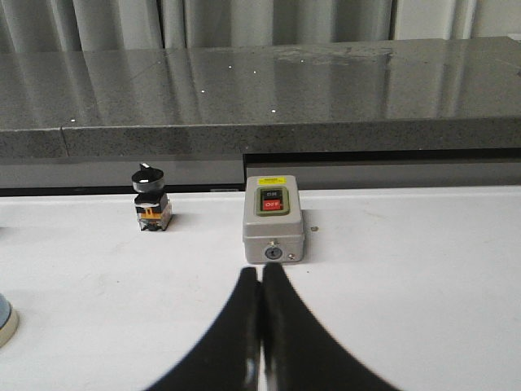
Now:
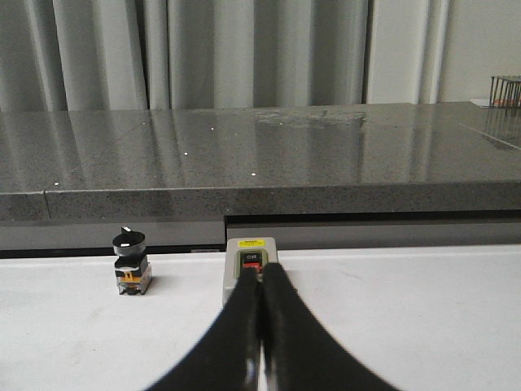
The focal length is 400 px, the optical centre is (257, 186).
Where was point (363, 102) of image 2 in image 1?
[390, 38]
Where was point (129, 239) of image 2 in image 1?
[148, 176]
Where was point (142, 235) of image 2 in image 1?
[161, 172]
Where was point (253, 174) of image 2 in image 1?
[273, 111]
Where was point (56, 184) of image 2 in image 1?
[73, 121]
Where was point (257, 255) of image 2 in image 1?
[277, 192]
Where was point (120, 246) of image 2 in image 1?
[139, 182]
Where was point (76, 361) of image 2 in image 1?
[100, 291]
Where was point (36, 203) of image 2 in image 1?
[53, 139]
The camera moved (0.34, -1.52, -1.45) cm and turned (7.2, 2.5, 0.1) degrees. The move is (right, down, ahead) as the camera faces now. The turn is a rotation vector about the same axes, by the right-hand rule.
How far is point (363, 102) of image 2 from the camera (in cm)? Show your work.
Match in image 1: (390, 38)
Lens distortion: small
Corrected for the turn = (390, 38) rotated by (-7.2, -2.5, -0.1) degrees = (366, 94)
Disparity in y = 94 - 102 = -8 px, too small to triangulate
Estimated depth ≈ 109.3 cm
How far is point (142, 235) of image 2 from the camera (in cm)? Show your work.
Match in image 1: (161, 172)
Lens distortion: small
Corrected for the turn = (161, 172) rotated by (-7.2, -2.5, -0.1) degrees = (142, 223)
Disparity in y = 223 - 235 = -12 px
Pixels from centre = 223 - 186 = 37 px
Depth = (focal length * move down - pixels from centre * move ahead) / disparity = (400 * (-1.52) - 37 * (-1.45)) / (-12) = (-608 - (-53.65)) / (-12) = -554.35 / (-12) = 46.2 cm
